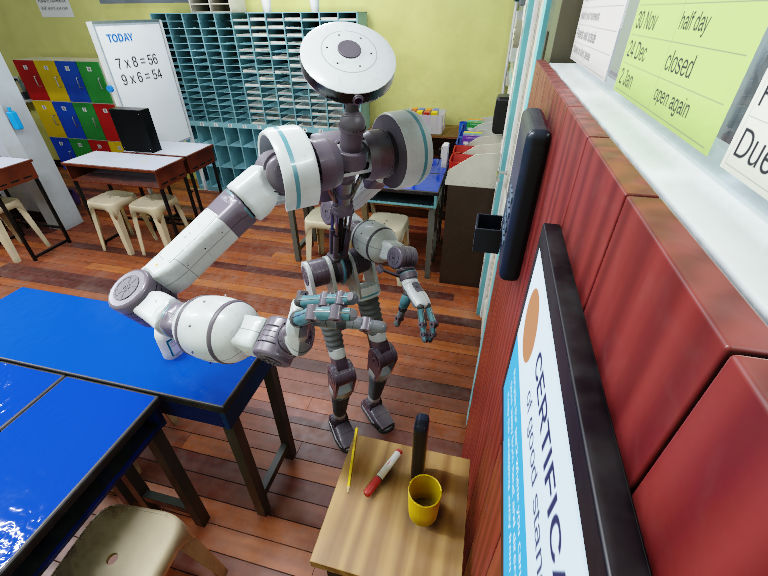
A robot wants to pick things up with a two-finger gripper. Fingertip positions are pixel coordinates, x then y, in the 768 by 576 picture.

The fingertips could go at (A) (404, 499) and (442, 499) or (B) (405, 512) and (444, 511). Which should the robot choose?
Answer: B

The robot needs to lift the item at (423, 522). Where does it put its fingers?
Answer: [[401, 507], [445, 514]]

